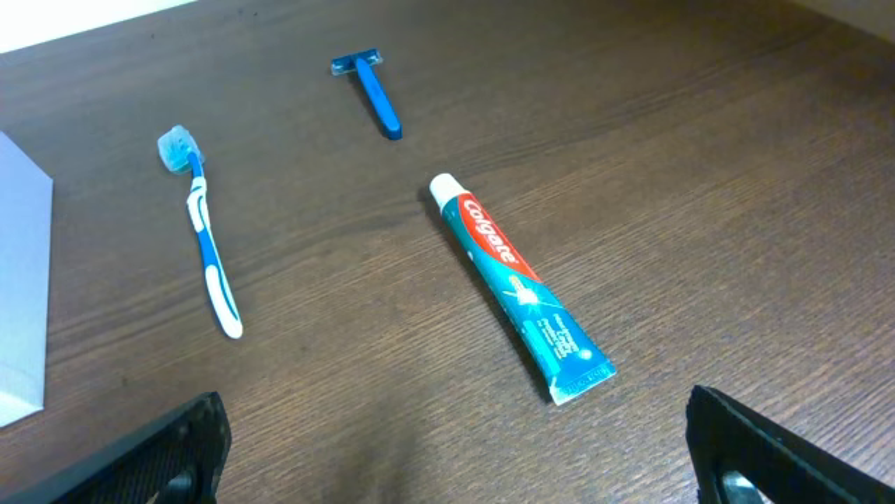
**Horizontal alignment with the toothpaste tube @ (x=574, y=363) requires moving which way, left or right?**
Right

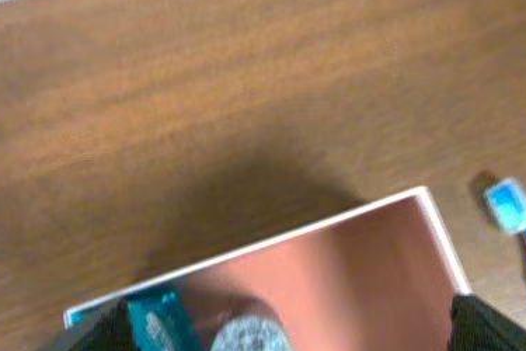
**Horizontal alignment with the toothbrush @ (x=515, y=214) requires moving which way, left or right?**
Right

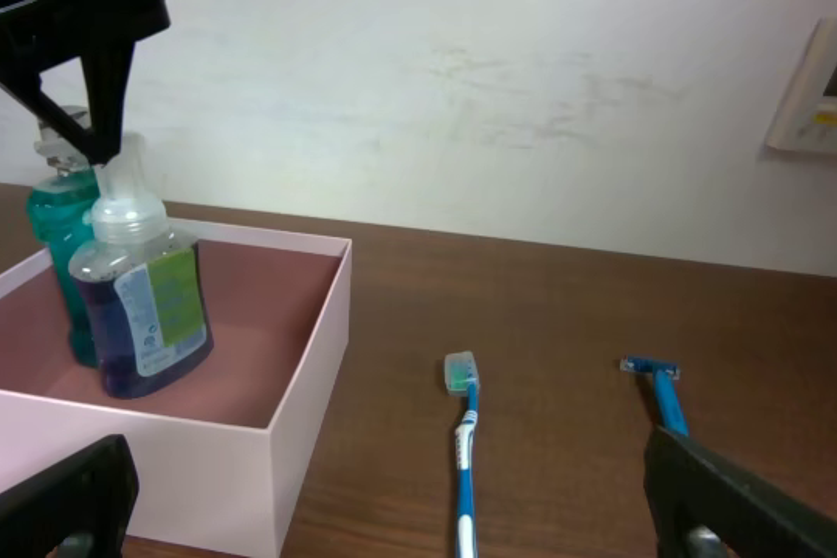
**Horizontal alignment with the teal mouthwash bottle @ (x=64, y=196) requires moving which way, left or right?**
Left

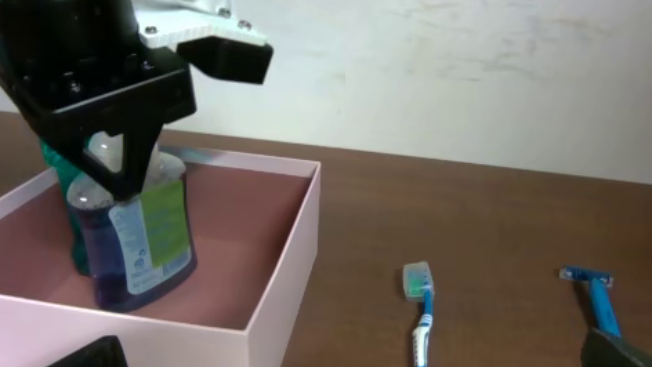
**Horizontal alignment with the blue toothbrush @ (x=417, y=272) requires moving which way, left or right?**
Right

